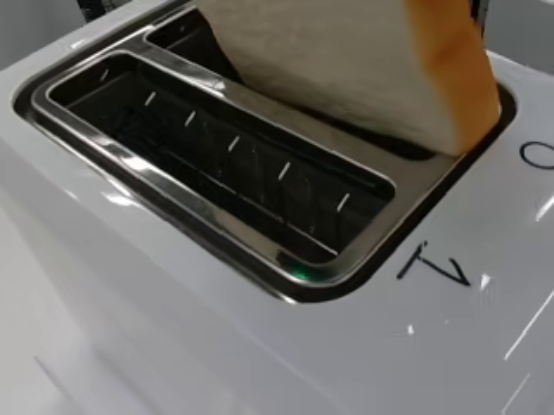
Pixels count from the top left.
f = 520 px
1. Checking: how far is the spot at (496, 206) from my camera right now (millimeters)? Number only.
145
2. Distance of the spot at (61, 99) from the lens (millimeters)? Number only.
212
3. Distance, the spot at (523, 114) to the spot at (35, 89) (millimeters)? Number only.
181
